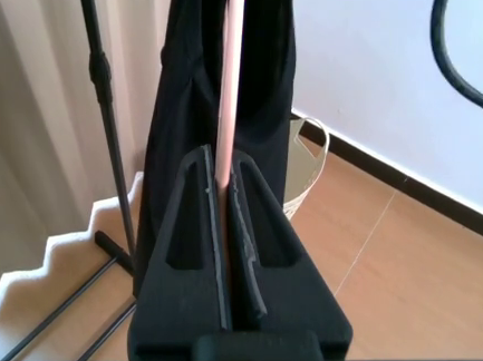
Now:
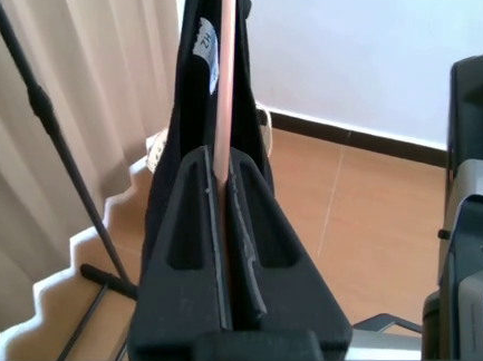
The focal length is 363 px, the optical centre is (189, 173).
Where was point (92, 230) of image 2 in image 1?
[115, 200]
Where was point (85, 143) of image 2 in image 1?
[134, 115]
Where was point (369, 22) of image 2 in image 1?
[470, 69]
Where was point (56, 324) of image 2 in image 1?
[58, 280]
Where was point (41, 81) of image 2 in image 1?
[108, 45]
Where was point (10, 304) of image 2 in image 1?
[22, 250]
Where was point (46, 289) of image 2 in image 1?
[58, 244]
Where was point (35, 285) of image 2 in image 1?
[49, 238]
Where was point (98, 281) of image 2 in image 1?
[109, 251]
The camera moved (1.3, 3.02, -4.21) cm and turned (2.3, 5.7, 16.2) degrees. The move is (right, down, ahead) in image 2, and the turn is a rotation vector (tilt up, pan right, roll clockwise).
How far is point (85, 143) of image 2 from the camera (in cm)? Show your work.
In image 1: (134, 115)
Lens distortion: small
Corrected for the turn = (134, 115) rotated by (-2.3, -5.7, -16.2) degrees = (85, 152)
Parallax in y = 152 − 143 = 9 px, too small to triangulate
Depth ≈ 118.8 cm
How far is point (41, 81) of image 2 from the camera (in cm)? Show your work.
In image 1: (108, 45)
Lens distortion: small
Corrected for the turn = (108, 45) rotated by (-2.3, -5.7, -16.2) degrees = (39, 90)
Parallax in y = 90 − 81 = 9 px, too small to triangulate
Depth ≈ 90.5 cm
